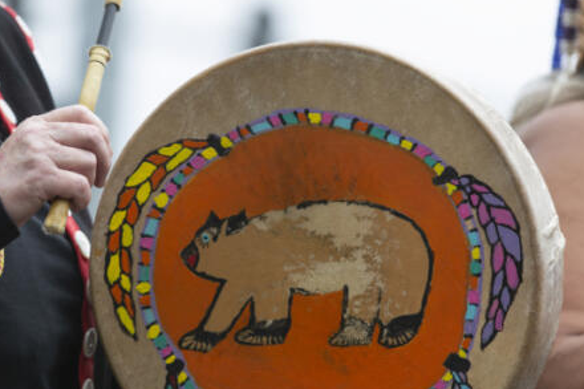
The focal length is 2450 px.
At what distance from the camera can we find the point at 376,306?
2.85 m

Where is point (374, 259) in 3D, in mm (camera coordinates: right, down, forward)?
(96, 76, 2851)

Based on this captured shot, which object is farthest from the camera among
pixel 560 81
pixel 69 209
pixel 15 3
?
pixel 15 3

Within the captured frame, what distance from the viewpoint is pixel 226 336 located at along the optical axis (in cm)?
296

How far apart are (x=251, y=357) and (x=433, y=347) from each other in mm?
262

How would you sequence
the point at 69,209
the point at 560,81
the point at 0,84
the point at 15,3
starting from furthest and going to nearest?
1. the point at 15,3
2. the point at 560,81
3. the point at 0,84
4. the point at 69,209

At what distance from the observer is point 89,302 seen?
3.08 meters

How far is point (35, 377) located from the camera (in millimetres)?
2894

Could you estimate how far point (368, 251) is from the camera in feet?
9.37

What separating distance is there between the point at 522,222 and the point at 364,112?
0.92ft

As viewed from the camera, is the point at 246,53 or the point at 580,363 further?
the point at 580,363

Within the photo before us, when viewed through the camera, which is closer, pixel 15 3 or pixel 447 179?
pixel 447 179

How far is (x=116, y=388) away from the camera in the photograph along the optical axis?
11.3 feet

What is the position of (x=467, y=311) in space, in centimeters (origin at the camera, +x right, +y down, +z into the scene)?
(20, 13, 276)

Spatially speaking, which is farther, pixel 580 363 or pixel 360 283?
pixel 580 363

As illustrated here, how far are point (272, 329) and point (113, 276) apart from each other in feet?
0.69

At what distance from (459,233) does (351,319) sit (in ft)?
0.58

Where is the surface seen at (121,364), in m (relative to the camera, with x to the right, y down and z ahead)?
(-0.21, 0.21, 2.99)

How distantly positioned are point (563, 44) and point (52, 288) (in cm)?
167

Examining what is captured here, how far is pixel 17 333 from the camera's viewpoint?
2855 mm

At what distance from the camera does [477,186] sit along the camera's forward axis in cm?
275

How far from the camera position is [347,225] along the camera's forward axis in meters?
2.88

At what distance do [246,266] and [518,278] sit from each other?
399mm
